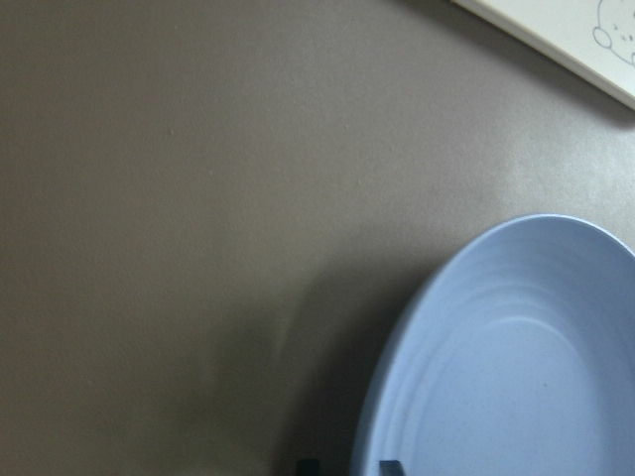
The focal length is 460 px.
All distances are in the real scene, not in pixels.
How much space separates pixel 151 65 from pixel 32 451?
12.4cm

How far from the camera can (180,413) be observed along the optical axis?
0.149 m

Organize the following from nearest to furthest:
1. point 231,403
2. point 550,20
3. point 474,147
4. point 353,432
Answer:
point 231,403
point 353,432
point 474,147
point 550,20

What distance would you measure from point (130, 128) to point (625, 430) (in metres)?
0.282

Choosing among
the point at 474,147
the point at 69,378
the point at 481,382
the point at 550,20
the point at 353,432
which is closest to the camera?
the point at 69,378

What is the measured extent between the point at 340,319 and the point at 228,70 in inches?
4.03

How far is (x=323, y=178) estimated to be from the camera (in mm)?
183

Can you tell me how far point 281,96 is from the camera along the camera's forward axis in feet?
0.583

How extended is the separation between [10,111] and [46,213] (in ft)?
0.104

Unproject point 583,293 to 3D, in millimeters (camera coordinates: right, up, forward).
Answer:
(133, -26, 231)

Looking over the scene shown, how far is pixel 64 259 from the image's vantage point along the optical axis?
0.138m

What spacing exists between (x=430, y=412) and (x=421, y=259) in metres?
0.063

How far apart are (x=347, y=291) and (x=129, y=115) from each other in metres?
0.100

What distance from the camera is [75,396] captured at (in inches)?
5.33

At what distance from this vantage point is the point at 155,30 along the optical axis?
0.158 meters

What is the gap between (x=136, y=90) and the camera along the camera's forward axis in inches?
6.01

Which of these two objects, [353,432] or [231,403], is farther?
[353,432]

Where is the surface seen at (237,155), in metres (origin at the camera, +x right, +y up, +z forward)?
(-0.029, 0.031, 0.167)

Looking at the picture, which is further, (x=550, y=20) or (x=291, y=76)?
(x=550, y=20)

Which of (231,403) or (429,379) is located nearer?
(231,403)

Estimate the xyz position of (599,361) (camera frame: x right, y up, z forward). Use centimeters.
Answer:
(14.8, -6.4, 24.2)

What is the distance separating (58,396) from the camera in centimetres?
13.3

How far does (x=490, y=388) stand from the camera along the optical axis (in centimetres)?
20.7
